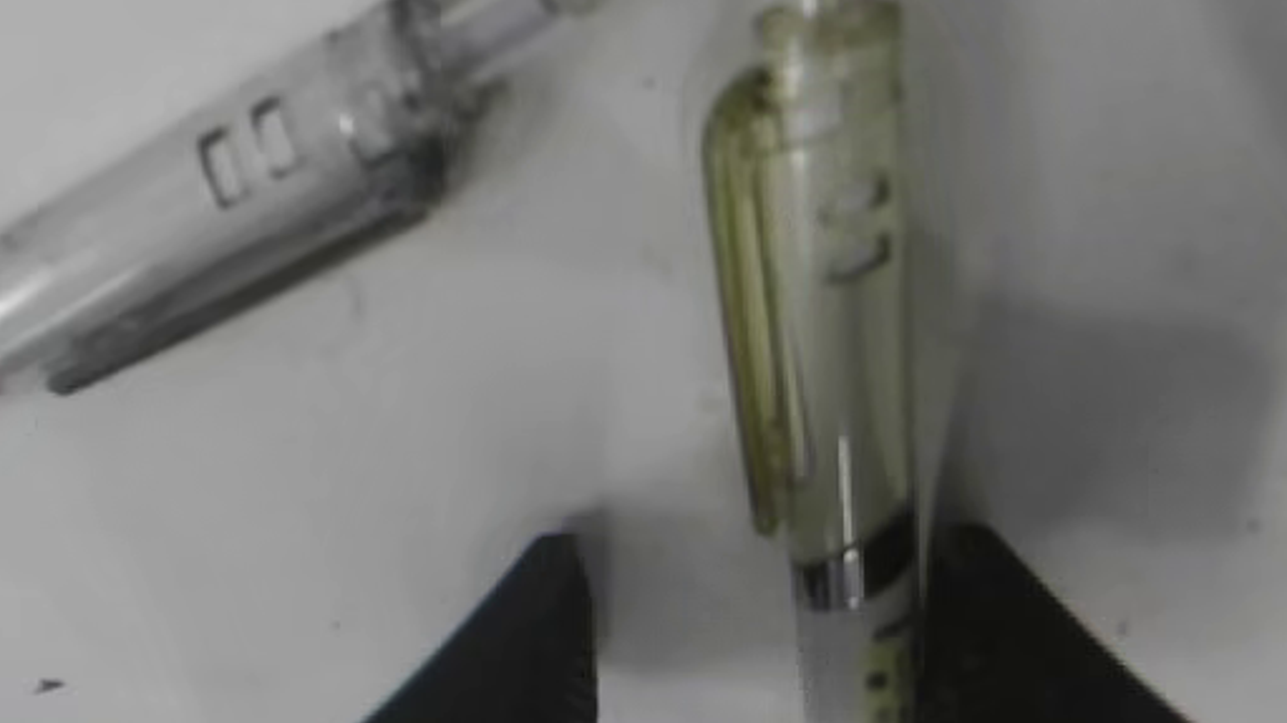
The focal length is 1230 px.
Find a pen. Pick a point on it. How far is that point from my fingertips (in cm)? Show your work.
Where the fingertips would meet: at (756, 568), depth ≈ 12.1 cm
Pen: at (328, 152), depth ≈ 9.4 cm
Ahead = object depth − fingertip depth = 9.4 − 12.1 = -2.7 cm
Right of the fingertips ≈ -3.2 cm
Down from the fingertips ≈ -3.7 cm
Total distance = √(ahead² + right² + down²) = √((-2.7)² + (-3.2)² + (-3.7)²) = 5.6 cm
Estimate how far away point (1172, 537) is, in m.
0.118
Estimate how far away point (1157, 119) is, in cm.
9.9
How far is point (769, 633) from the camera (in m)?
0.125
